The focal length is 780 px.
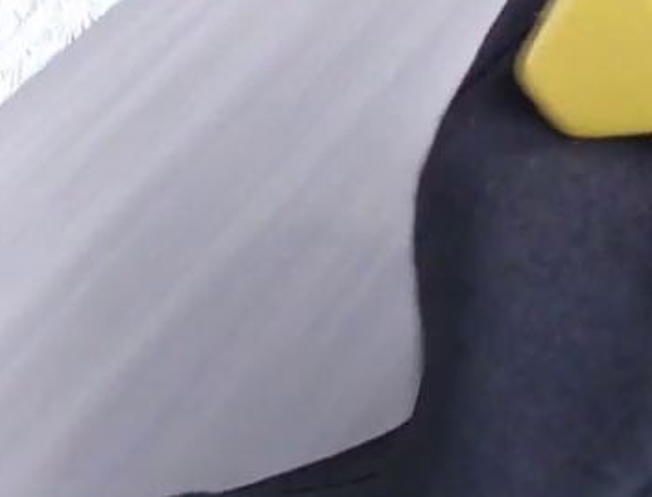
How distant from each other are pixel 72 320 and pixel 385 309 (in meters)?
0.190

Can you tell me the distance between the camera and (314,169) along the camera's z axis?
1.690ft

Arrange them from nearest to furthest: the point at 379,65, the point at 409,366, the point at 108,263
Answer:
the point at 409,366
the point at 108,263
the point at 379,65

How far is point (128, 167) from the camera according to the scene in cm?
53.1

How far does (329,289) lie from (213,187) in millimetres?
114

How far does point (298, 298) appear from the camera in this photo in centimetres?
46.0

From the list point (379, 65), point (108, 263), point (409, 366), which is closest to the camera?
point (409, 366)

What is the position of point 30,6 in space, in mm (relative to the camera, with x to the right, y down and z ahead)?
(-246, -204, 598)

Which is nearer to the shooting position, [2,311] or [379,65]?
[2,311]

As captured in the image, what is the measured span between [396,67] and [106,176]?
0.740ft

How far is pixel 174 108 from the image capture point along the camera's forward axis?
561mm

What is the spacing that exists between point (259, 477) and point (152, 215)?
0.197 m

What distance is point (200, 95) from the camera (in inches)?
22.32

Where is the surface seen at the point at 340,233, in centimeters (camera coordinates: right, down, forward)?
(0.9, -0.9, 48.4)

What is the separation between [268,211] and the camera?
1.638ft

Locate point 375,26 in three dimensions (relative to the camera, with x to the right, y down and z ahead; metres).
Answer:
(0.041, -0.174, 0.596)

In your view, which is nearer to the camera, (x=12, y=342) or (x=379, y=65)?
(x=12, y=342)

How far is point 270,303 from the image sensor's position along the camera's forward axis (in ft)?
1.504

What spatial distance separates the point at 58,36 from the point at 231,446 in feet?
1.365

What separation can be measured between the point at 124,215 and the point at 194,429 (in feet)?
0.540

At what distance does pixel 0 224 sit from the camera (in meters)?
0.512

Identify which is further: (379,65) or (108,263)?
(379,65)

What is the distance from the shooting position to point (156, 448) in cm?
41.0
